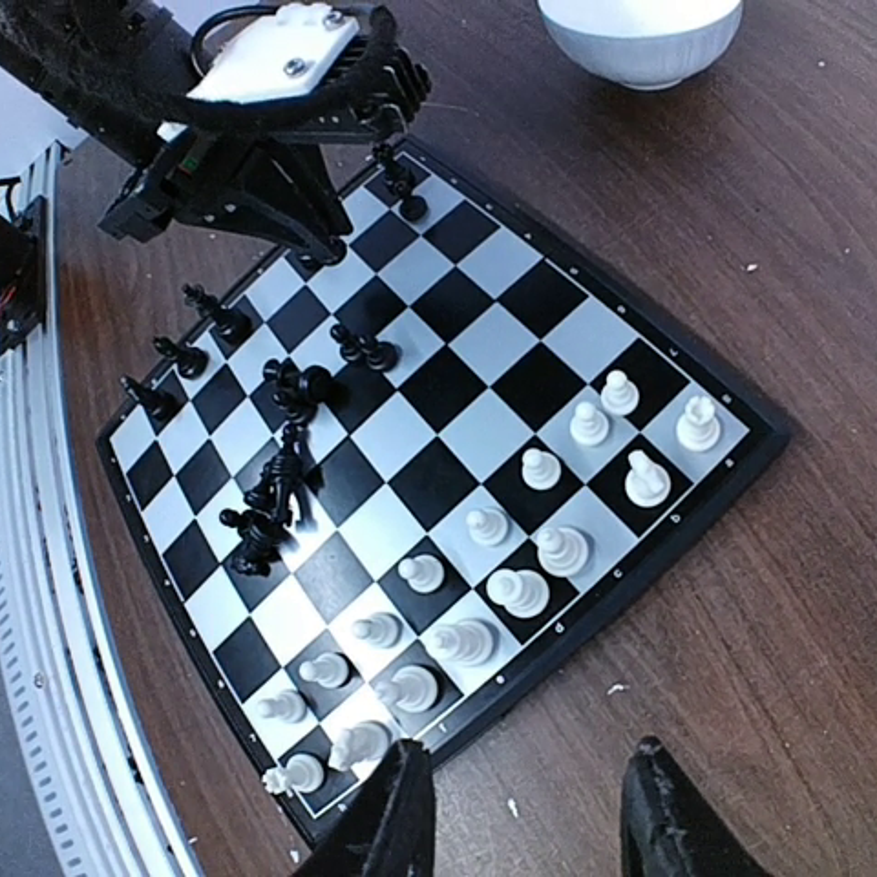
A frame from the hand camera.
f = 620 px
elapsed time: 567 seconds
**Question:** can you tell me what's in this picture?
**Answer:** a black robot arm is reaching over a chessboard with white and black pieces on a brown wood-look table, with a white bowl nearby and dark gripper fingers at the bottom edge.

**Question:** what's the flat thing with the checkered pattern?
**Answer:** it's a chessboard.

**Question:** Verify: width of the object at (507, 583) > 4 cm? (Y/N)
**Answer:** N

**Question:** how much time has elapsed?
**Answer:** 567 seconds have elapsed.

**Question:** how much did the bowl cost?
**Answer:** can't tell from the photo.

